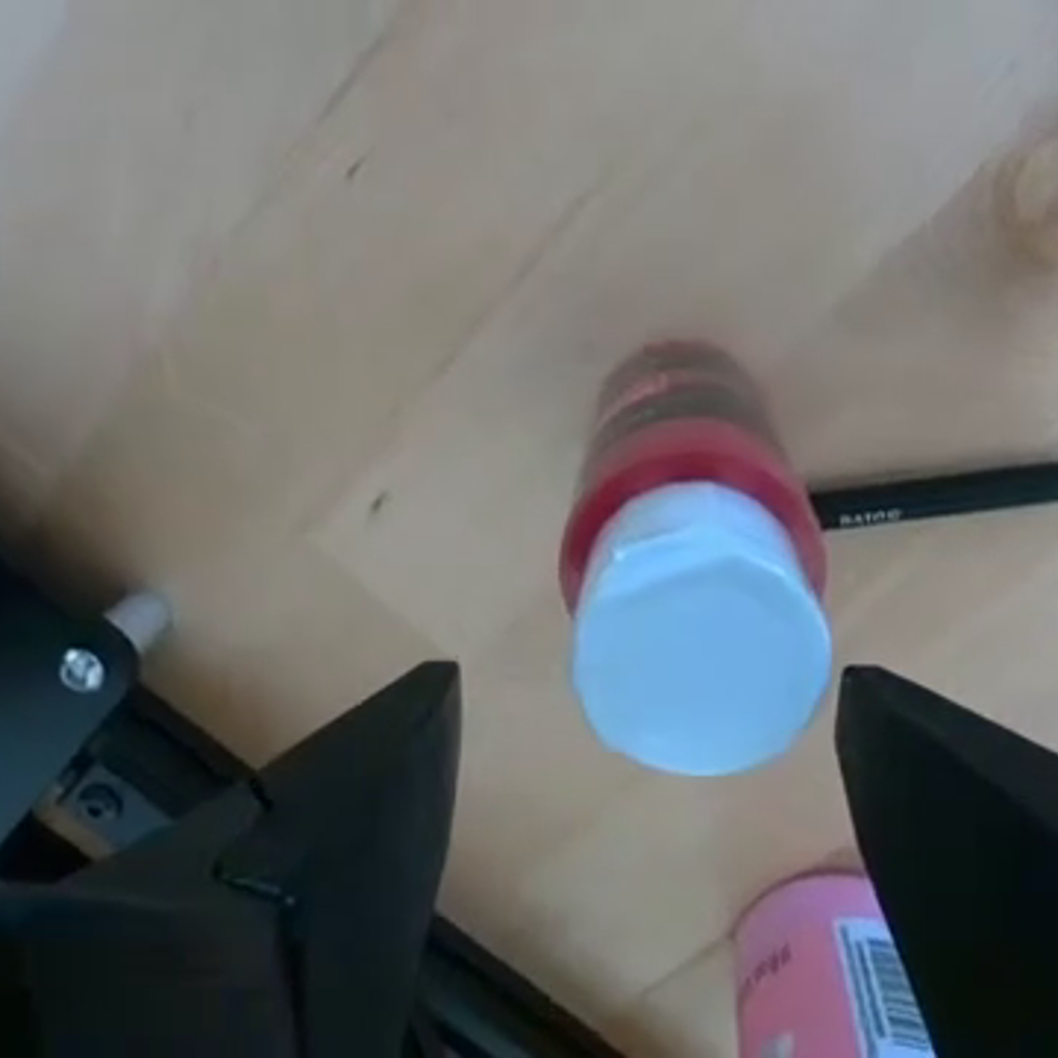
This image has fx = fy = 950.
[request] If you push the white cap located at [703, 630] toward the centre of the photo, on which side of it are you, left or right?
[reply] right
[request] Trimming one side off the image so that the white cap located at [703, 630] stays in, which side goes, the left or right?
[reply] left
